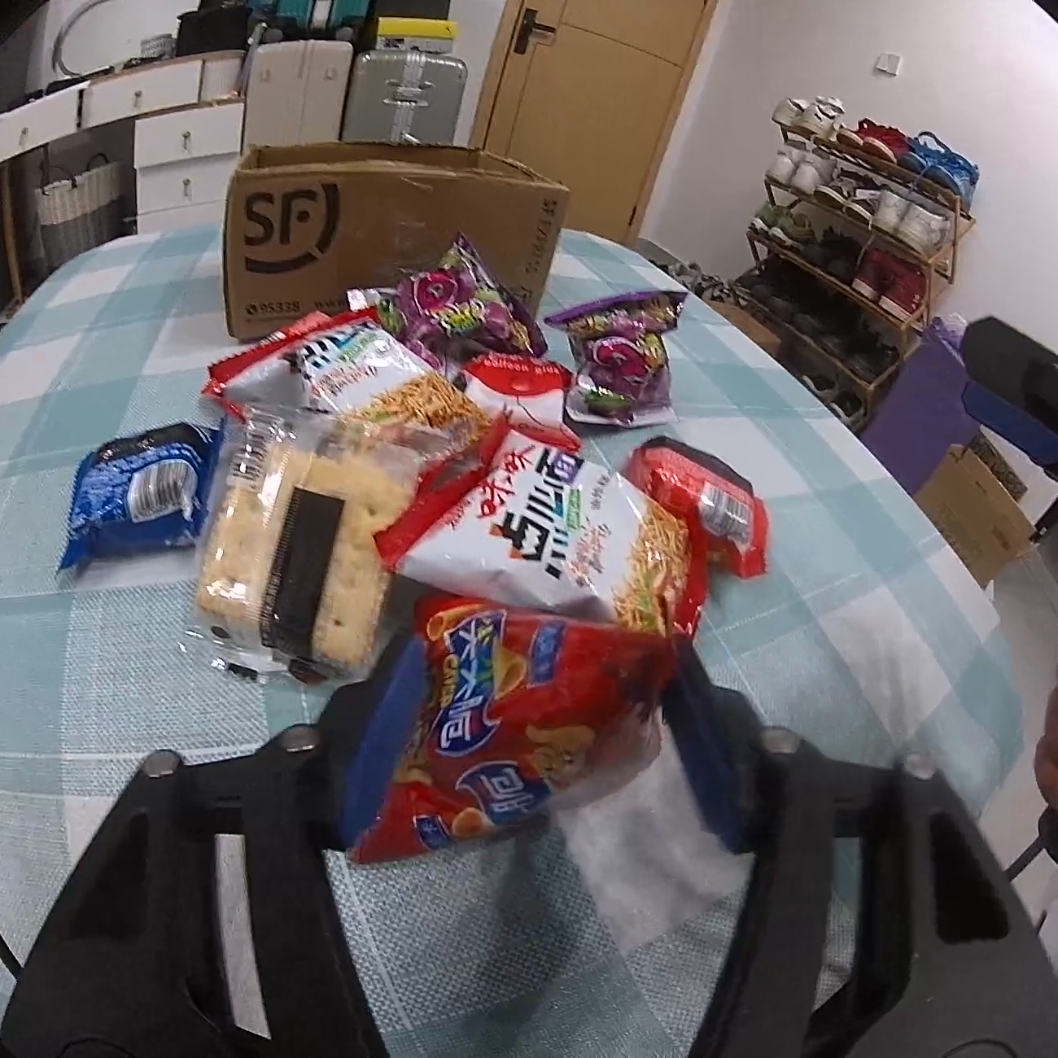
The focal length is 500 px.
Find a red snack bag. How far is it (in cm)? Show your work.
Pixel: (692, 483)
Endpoints: (648, 440), (766, 558)
Apparent span = sqrt((766 - 648)^2 + (558 - 440)^2) = 167 px
Real span: about 8.6 cm
Distance from the camera = focal length * real span / apparent span = 500 * 8.6 / 167 = 25.7 cm
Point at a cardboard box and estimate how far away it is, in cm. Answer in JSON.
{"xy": [321, 222], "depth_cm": 25.1}
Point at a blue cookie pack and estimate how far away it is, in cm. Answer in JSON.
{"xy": [140, 490], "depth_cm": 15.1}
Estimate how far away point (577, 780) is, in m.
0.114
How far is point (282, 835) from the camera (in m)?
0.052
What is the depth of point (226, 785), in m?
0.061
